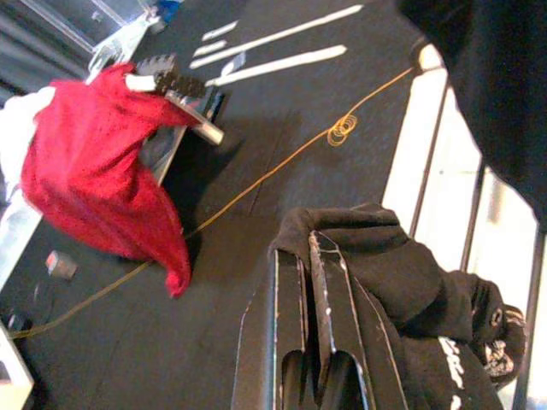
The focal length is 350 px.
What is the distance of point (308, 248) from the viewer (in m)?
0.095

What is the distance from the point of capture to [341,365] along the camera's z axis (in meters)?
0.062

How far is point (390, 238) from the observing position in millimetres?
137

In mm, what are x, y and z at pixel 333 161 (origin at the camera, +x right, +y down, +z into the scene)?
(181, -137, 1077)

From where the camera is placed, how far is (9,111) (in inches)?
54.60

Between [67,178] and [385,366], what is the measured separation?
116.9 cm

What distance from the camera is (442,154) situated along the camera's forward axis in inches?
35.64

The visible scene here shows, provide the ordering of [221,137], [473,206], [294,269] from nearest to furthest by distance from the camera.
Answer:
1. [294,269]
2. [473,206]
3. [221,137]

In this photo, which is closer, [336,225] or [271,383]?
[271,383]

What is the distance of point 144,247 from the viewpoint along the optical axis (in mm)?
1118

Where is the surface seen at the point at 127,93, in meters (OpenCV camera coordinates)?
(-0.460, -0.349, 1.076)

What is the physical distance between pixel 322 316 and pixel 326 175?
1.018 m

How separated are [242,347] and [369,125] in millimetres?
1059

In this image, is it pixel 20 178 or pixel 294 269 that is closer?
pixel 294 269

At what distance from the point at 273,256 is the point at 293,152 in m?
1.123

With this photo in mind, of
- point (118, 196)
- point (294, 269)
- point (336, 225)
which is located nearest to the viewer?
point (294, 269)

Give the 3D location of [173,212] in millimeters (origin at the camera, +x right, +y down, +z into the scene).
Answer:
(-327, 23, 1118)

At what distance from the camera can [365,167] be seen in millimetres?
999

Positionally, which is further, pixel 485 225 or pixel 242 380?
pixel 485 225

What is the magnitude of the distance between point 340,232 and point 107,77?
4.045ft

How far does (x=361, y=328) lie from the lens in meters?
0.068

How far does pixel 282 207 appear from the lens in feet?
3.677

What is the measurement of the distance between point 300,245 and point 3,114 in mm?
1755
